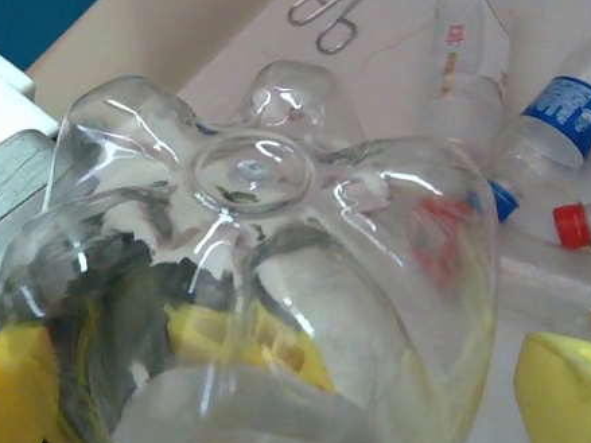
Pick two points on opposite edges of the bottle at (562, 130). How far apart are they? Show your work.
Actual size ≈ 5.2 cm
Opposite edges: (532, 103), (588, 153)
Size in pixels = √((588 - 532)² + (153 - 103)²) = 75 px
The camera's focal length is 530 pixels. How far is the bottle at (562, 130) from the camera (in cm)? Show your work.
Depth = focal length × actual size / size in pixels = 530 × 5.2 / 75 = 36.7 cm
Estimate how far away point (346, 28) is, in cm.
58.6
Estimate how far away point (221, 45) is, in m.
0.729
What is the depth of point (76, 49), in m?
0.617
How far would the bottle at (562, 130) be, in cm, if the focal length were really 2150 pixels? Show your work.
Depth = focal length × actual size / size in pixels = 2150 × 5.2 / 75 = 149.1 cm
